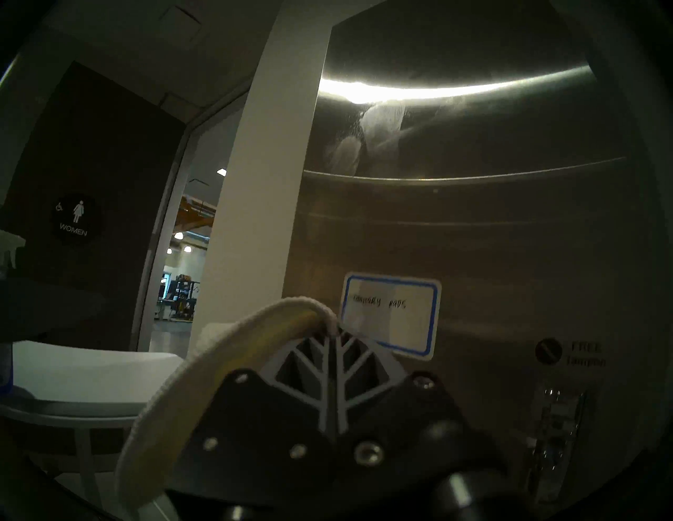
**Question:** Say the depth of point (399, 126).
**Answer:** approx. 0.24 m

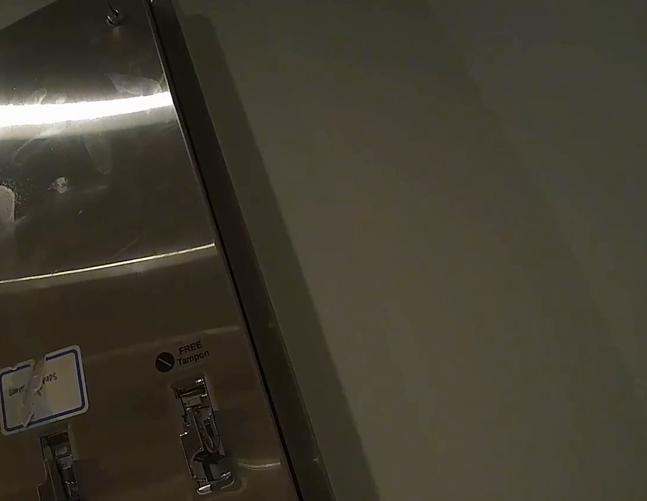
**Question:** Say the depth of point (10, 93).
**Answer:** approx. 0.58 m

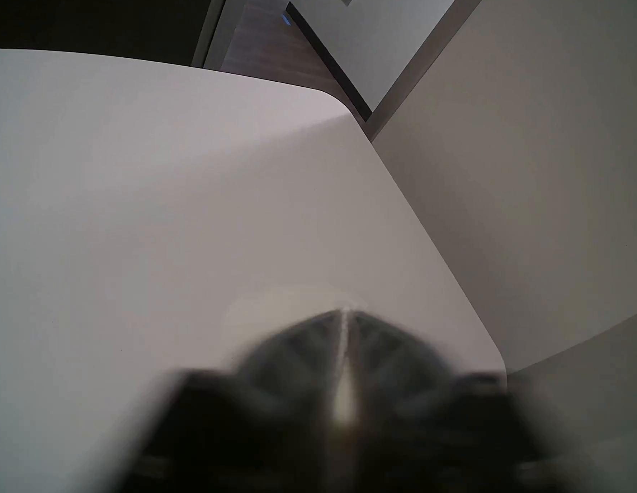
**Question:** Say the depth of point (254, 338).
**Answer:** approx. 0.25 m

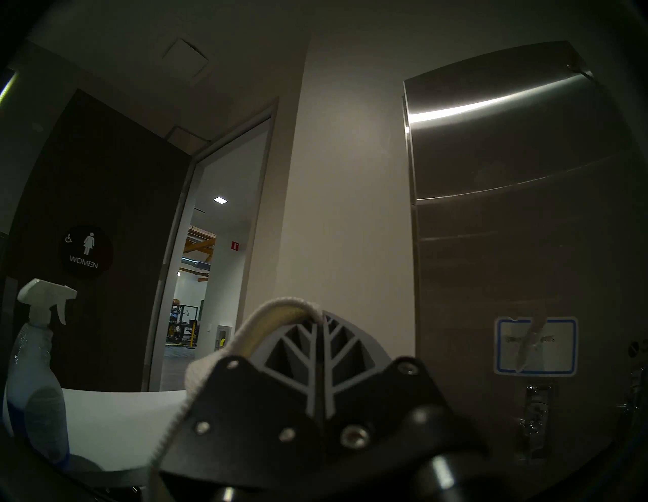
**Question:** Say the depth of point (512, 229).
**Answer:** approx. 0.25 m

